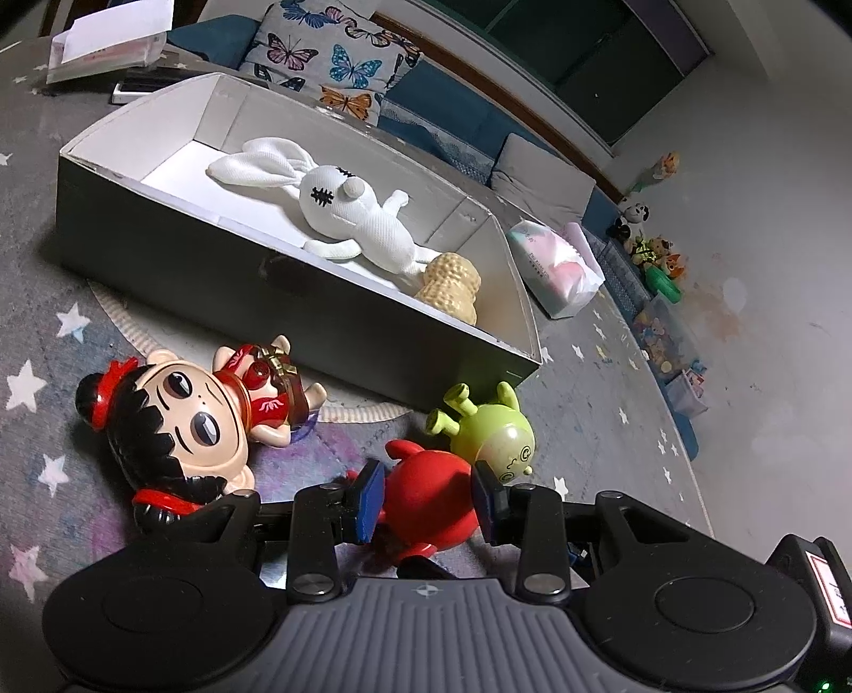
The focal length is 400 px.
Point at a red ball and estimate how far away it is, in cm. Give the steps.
Pixel: (427, 489)
Opposite edges: (429, 544), (433, 450)
Size in pixels = sqrt((433 - 429)**2 + (544 - 450)**2) = 94 px
True size ~ 4.0 cm
Depth = focal length * true size / size in pixels = 400 * 4.0 / 94 = 17.0 cm
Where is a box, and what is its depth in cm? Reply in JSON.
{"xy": [143, 222], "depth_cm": 12.8}
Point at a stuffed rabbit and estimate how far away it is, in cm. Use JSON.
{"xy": [341, 208], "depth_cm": 25.2}
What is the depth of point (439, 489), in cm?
15.6
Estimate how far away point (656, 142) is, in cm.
215.8
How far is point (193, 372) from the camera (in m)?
0.122
